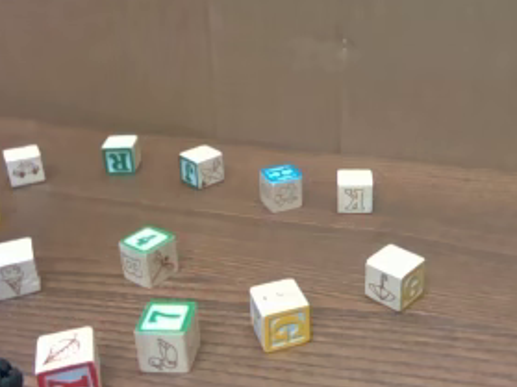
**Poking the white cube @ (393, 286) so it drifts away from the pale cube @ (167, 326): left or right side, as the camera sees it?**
left

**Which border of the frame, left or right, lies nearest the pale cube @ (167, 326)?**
left

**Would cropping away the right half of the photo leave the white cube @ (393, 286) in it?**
no

